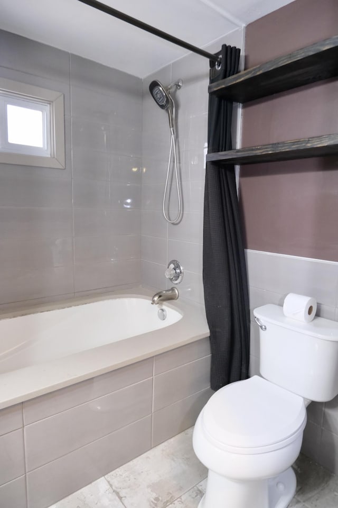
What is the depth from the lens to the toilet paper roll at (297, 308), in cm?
142.7
